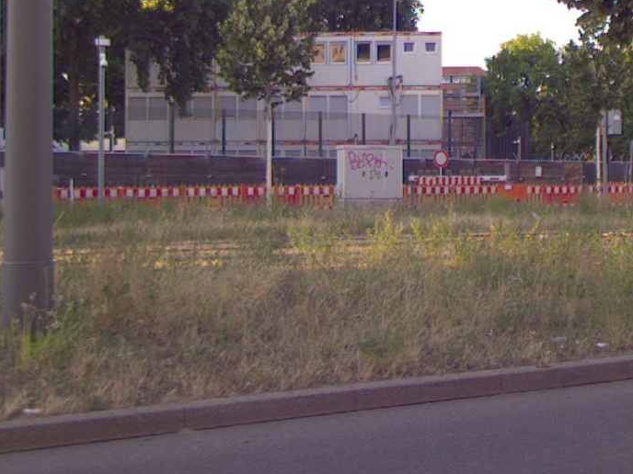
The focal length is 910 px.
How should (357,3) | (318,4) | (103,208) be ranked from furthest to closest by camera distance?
1. (318,4)
2. (357,3)
3. (103,208)

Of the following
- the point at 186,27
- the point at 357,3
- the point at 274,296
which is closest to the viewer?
the point at 274,296

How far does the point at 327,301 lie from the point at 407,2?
5499 centimetres

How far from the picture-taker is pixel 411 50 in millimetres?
47476

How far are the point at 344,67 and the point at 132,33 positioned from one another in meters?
11.4

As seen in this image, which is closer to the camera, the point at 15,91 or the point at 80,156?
the point at 15,91

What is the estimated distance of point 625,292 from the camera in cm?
739

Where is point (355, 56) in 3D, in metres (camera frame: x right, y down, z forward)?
(2.13, -9.30, 47.88)

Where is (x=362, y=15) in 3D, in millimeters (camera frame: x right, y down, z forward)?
(2965, -13599, 56577)

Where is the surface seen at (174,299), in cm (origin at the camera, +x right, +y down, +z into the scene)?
(-117, 49, 775)

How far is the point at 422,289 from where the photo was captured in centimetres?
838

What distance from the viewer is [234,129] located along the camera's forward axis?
160 feet

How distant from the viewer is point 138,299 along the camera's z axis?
301 inches

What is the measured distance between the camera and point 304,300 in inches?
311

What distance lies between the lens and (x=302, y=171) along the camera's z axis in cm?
3445

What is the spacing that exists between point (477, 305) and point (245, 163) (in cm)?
3114

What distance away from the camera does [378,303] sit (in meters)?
7.97

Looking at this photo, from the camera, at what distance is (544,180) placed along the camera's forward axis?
38.0 metres

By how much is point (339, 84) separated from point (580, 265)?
39951mm

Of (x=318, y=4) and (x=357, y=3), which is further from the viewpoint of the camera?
(x=318, y=4)

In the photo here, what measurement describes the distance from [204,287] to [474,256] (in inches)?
162

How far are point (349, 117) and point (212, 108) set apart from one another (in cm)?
738

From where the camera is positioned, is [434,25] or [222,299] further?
[434,25]
